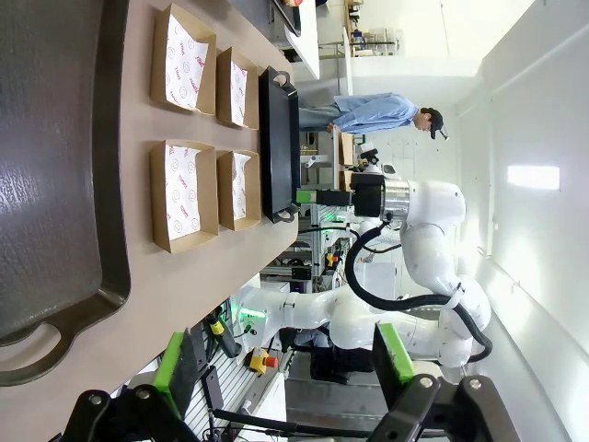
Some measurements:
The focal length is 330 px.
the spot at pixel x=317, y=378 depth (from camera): 11 feet
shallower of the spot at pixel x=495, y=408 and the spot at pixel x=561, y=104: the spot at pixel x=495, y=408
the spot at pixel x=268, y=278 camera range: 9 feet
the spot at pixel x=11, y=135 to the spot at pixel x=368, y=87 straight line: 16 feet
